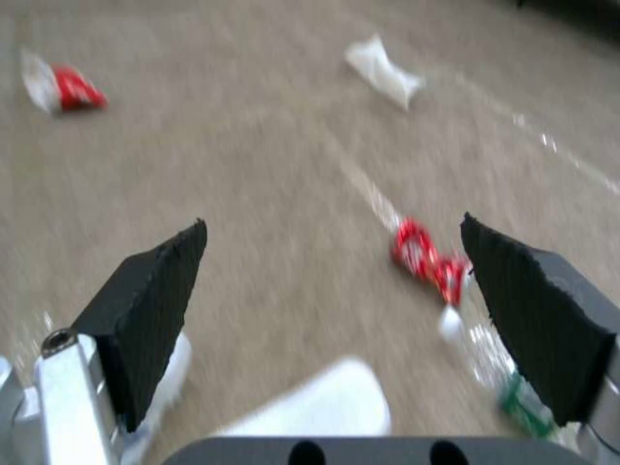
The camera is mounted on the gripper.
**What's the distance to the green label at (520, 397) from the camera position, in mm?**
363 mm

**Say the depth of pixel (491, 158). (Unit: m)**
0.767 m

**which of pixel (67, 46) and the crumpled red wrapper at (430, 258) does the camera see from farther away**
pixel (67, 46)

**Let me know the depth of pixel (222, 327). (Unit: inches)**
16.5 in

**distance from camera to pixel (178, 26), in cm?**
100.5 cm

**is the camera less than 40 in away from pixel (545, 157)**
yes

